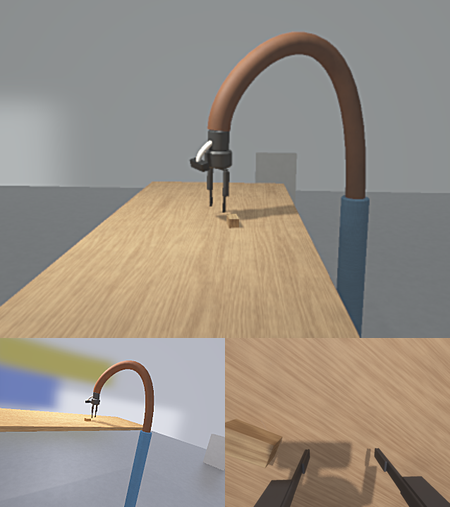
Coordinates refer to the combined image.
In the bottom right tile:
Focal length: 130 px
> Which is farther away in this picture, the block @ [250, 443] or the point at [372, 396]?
The point at [372, 396] is further away.
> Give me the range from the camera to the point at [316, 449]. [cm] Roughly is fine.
15 centimeters.
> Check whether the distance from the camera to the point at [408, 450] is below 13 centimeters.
no
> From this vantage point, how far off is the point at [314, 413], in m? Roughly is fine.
I'd say 0.14 meters.
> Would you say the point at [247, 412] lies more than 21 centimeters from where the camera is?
no
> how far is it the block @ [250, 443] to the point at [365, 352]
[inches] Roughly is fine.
I'd say 6 inches.
